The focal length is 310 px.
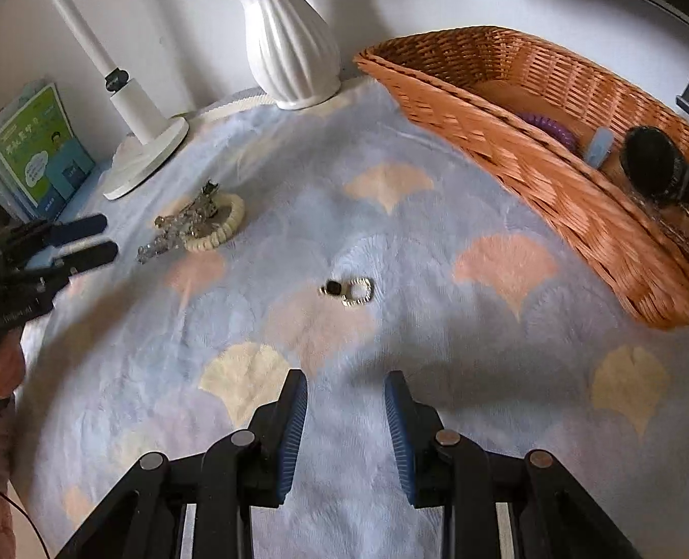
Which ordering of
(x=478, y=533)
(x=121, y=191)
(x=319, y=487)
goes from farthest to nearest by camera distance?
(x=121, y=191), (x=319, y=487), (x=478, y=533)

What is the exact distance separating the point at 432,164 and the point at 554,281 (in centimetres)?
11.3

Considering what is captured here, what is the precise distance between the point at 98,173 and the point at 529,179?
27.21 inches

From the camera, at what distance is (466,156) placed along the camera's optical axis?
0.633ft

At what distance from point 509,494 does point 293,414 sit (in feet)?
0.228

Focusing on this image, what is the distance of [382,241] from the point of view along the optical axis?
0.561 ft

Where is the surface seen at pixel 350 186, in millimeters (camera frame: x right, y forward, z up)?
(4, 204, 63)

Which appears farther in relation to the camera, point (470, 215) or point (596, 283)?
point (470, 215)

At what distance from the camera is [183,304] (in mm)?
185

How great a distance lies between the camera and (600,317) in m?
0.115

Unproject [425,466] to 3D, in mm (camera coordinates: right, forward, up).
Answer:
(21, 68, -48)

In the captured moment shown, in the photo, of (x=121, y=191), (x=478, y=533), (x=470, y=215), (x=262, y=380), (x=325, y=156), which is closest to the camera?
(x=478, y=533)

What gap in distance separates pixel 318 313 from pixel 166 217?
18.8cm

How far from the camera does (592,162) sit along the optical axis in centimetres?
13.4

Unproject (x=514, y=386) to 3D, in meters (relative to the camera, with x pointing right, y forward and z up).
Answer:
(0.072, 0.112, -0.044)

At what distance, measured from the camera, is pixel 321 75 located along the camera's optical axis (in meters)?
0.266

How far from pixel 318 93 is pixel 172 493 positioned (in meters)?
0.337

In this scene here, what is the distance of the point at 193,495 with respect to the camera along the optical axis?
60 millimetres

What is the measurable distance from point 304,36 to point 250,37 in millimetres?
56

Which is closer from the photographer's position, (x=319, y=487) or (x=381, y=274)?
(x=319, y=487)

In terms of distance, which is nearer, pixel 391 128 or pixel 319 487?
pixel 319 487

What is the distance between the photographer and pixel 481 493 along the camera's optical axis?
0.053 m

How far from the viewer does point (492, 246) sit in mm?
152
